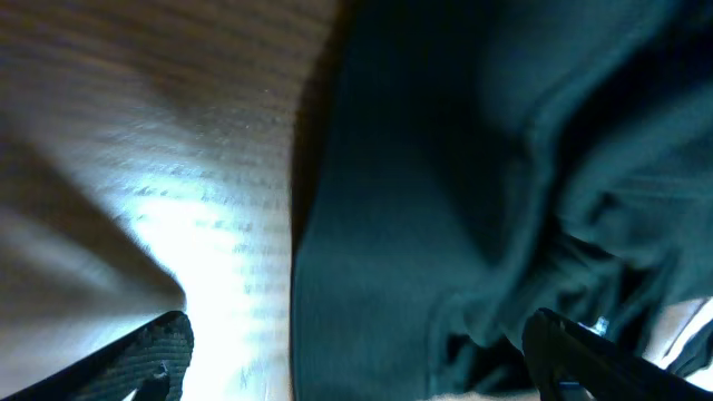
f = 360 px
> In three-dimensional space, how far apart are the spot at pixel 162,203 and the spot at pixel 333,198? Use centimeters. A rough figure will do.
4 cm.
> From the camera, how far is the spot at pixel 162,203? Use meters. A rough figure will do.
0.08 m.
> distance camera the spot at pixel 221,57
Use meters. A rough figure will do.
0.07 m.
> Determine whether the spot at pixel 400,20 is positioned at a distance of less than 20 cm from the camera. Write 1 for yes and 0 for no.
1
